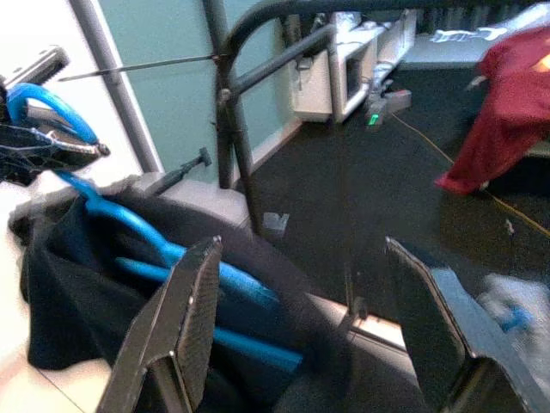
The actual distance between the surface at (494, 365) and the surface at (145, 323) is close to 2.7in.
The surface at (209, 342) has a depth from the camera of 3.4in.
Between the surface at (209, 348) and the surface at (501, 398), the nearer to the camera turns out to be the surface at (501, 398).
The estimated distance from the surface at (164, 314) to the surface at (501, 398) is 2.7in.
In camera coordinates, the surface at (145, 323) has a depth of 3.0in.
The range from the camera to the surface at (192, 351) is 3.0in.
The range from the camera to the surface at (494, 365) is 2.5in.
